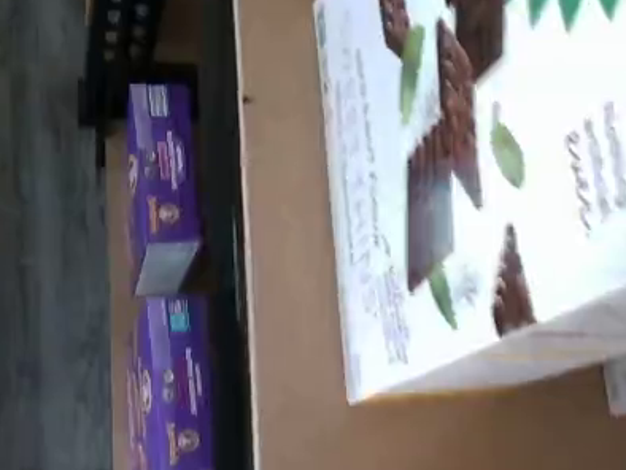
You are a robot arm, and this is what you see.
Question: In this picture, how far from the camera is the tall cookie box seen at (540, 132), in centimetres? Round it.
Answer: 18cm

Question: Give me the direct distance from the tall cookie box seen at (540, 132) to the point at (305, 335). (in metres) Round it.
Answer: 0.14m

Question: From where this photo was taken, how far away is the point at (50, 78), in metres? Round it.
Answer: 1.09m

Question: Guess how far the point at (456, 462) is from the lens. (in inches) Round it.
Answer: 12in

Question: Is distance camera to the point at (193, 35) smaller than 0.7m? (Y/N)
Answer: N

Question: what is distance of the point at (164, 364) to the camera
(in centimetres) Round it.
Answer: 74cm

